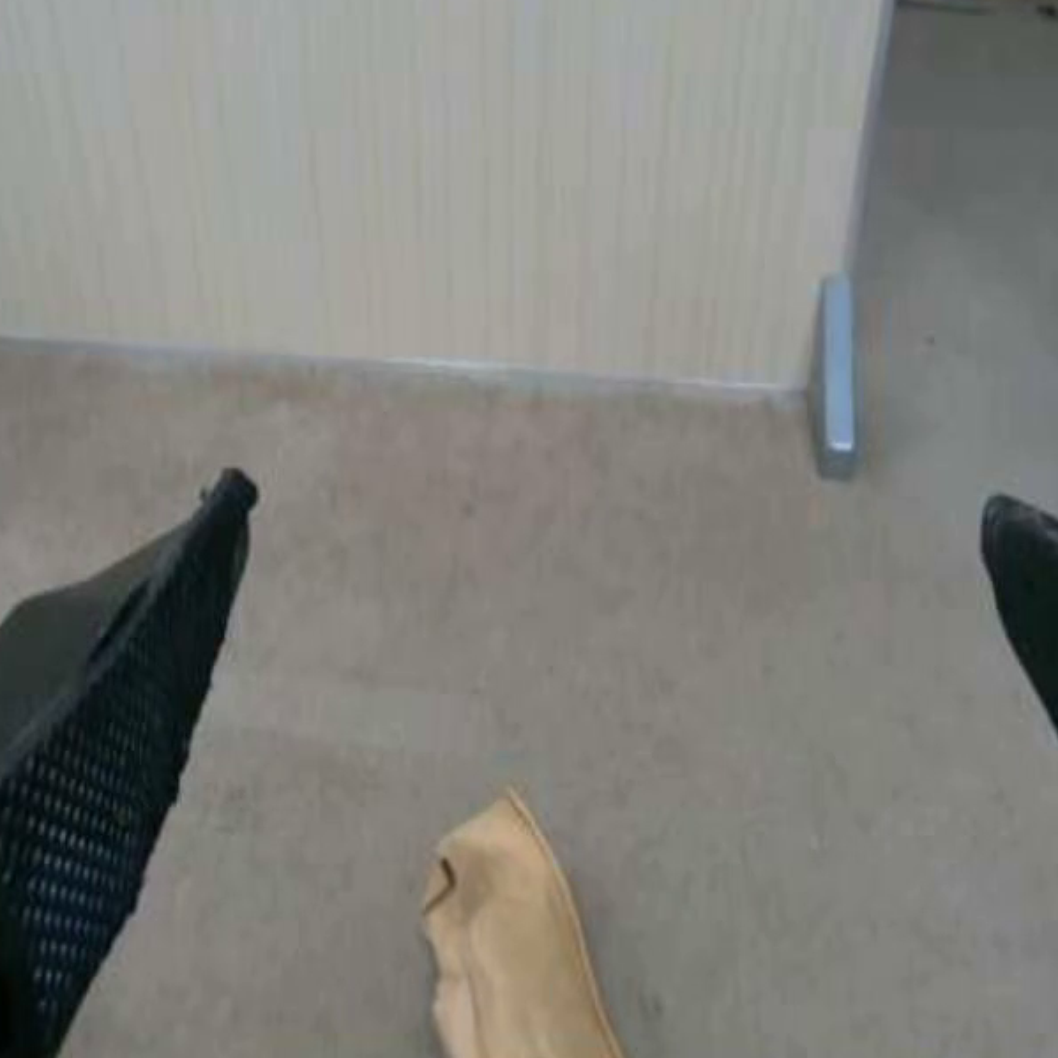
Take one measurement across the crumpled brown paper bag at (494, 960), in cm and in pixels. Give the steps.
Physical size ≈ 8.1 cm
Opposite edges: (435, 980), (583, 932)
Size in the image = sqrt((583 - 435)^2 + (980 - 932)^2) = 156 px
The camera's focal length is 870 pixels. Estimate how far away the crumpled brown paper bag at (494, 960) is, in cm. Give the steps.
Distance = focal length * physical size / size in the image = 870 * 8.1 / 156 = 45.2 cm
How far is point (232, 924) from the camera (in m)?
0.521
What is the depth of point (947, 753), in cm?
63.2
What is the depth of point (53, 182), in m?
0.942
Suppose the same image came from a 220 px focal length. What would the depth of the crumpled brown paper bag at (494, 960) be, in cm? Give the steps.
Distance = focal length * physical size / size in the image = 220 * 8.1 / 156 = 11.4 cm
